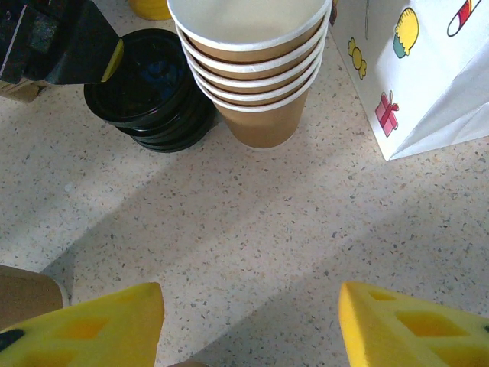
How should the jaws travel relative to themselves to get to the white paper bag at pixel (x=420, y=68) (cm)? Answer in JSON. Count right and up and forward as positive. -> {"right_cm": 11, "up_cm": 6, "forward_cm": 13}
